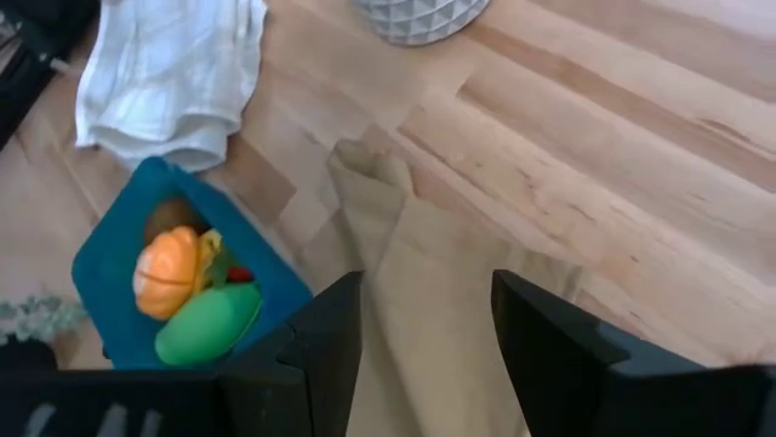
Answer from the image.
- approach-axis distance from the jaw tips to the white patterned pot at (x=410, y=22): 0.224 meters.
